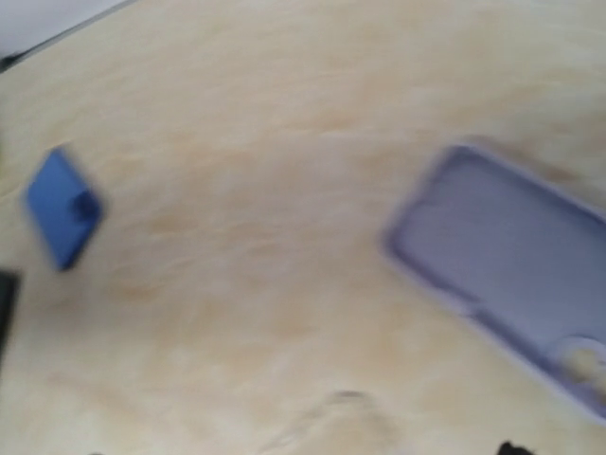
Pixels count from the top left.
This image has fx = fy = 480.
Input: what depth is point (326, 248) at
Report lengths in cm.
Output: 27.8 cm.
Input: what depth is point (120, 328) at
Report lengths in cm.
Output: 34.5 cm.
Input: what depth is point (508, 337) at
Report lengths in cm.
Output: 21.1 cm.
Input: what depth is point (545, 282) at
Report lengths in cm.
Output: 21.0 cm.
Input: what depth is point (97, 27) at
Report lengths in cm.
Output: 54.0 cm.
Input: what depth is point (125, 196) at
Report lengths in cm.
Output: 39.3 cm.
